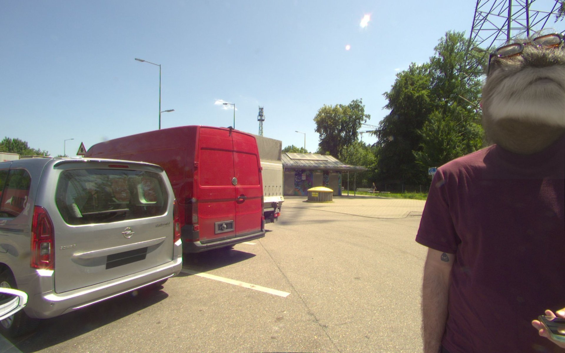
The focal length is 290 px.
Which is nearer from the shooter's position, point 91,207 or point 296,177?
point 91,207

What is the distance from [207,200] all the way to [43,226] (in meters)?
2.47

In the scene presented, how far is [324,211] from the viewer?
51.8 feet

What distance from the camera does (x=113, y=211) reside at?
3.17 metres

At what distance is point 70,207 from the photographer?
302 centimetres

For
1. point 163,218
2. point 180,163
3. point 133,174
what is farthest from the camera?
point 180,163

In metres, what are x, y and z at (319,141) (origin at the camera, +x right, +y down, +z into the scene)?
(8.27, -8.61, 64.93)

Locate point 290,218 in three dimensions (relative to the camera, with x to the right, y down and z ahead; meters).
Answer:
(0.33, 1.58, 12.96)

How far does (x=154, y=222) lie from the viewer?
359 centimetres

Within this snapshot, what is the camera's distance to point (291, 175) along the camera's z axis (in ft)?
96.0

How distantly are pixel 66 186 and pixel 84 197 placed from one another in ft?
1.38

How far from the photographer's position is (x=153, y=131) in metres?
5.78

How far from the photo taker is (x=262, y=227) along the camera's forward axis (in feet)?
20.4

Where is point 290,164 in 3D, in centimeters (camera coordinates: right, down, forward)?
(78, -161, 2798)

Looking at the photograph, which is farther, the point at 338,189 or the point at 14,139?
the point at 14,139

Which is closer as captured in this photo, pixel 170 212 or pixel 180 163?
pixel 170 212

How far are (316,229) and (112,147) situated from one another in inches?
251

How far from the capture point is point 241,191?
18.5ft

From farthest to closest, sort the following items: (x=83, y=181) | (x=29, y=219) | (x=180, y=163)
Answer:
1. (x=180, y=163)
2. (x=83, y=181)
3. (x=29, y=219)

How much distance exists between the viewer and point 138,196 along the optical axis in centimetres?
427

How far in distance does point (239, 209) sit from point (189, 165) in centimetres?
126

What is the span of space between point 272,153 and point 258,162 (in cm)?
300

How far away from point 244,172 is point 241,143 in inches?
22.3
